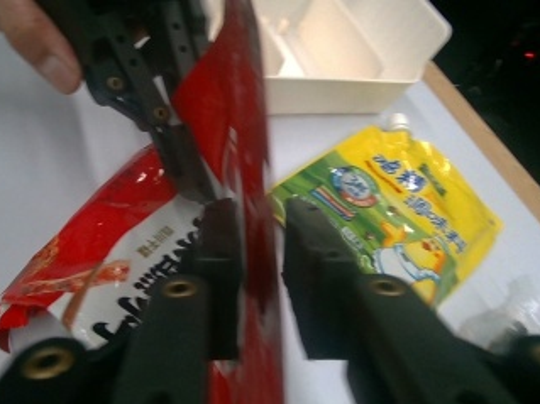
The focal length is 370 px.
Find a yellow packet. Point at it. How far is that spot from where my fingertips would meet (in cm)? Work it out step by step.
Where the fingertips would meet: at (256, 231), depth ~ 11.2 cm
Yellow packet: at (417, 223), depth ~ 28.2 cm
Forward = object depth - fingertip depth = 28.2 - 11.2 = 17.0 cm
Right of the fingertips ~ 13.8 cm
Down from the fingertips ~ 0.7 cm
Straight-line distance = sqrt(forward**2 + right**2 + down**2) = sqrt(17.0**2 + 13.8**2 + 0.7**2) = 21.9 cm
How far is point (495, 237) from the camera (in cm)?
32.5
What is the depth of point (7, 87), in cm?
26.4
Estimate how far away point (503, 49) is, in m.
1.513
